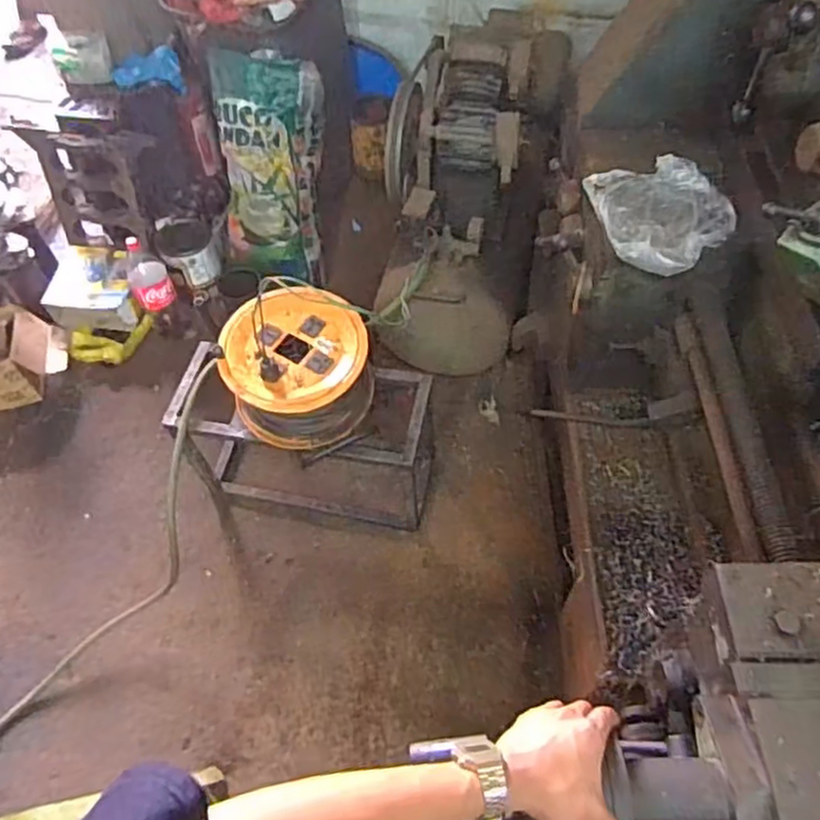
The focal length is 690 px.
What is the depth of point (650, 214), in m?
1.077
